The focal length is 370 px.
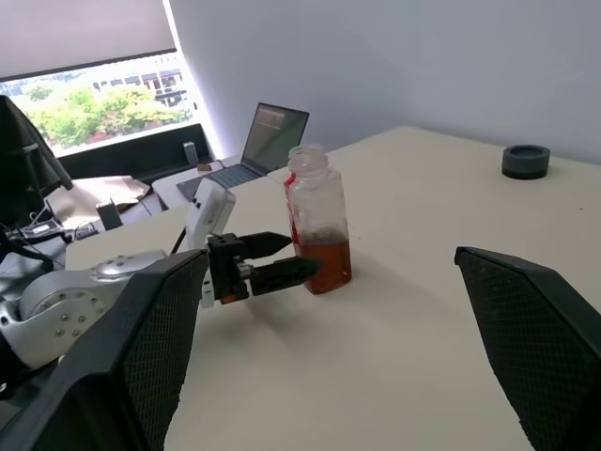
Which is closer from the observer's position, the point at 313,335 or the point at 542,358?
the point at 542,358

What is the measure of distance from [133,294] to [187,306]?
1.7cm

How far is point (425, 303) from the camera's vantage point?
375 mm

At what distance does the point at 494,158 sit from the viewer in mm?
655

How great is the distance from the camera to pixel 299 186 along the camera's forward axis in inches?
14.08

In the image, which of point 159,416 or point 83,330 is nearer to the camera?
point 159,416

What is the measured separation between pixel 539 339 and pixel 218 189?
299 millimetres

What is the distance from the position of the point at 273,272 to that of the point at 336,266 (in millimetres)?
80

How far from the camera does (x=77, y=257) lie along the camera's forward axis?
1.937ft

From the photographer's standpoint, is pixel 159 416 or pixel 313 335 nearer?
pixel 159 416

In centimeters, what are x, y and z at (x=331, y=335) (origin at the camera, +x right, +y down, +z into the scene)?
(3.5, 10.5, 35.8)

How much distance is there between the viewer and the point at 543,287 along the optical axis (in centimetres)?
7.0

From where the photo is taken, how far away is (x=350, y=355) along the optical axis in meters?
0.334

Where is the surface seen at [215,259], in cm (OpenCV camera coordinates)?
(-7.5, 3.1, 34.6)

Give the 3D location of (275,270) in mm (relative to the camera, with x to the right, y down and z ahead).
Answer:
(-19, 41, 353)

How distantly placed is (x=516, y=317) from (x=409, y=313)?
0.306 meters

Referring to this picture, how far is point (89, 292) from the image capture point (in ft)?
0.955

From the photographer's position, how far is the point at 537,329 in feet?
0.228

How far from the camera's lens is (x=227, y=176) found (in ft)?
3.978

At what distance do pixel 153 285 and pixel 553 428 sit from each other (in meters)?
0.078

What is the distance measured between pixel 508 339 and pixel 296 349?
0.950ft

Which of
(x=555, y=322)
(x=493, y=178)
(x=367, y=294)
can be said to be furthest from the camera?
(x=493, y=178)

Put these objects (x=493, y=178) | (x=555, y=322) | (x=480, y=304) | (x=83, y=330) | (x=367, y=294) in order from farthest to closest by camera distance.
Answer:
(x=493, y=178) → (x=367, y=294) → (x=83, y=330) → (x=480, y=304) → (x=555, y=322)
